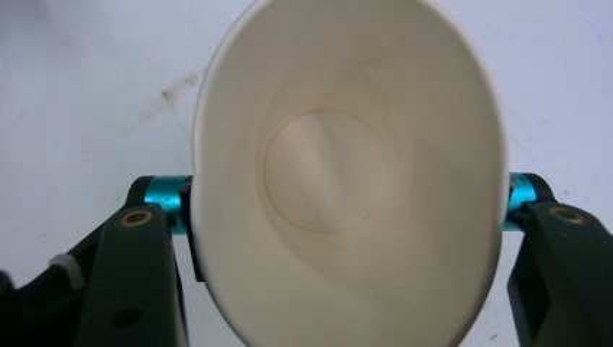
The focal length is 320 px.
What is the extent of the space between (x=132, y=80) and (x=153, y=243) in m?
0.168

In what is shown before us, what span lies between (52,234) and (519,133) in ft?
0.885

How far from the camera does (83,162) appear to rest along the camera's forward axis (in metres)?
0.181

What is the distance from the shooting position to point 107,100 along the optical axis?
18.9 cm

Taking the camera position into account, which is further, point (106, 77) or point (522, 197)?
point (106, 77)

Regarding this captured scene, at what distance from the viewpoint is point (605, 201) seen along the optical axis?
17.1 centimetres

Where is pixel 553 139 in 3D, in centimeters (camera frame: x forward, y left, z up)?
(17.8, -14.1, 1.9)

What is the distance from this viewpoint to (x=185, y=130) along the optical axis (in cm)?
18.4

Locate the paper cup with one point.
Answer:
(347,188)

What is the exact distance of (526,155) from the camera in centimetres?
17.7

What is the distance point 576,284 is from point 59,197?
0.731 ft

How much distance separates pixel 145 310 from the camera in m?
0.046

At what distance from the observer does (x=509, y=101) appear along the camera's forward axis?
7.22 inches

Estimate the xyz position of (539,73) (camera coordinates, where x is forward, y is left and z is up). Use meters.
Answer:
(0.187, -0.140, 0.060)

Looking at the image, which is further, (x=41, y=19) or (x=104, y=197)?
(x=41, y=19)

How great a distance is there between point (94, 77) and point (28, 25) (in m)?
0.060

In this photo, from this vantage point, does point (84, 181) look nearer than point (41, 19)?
Yes

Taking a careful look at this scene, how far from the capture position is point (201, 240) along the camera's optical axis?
0.216 feet
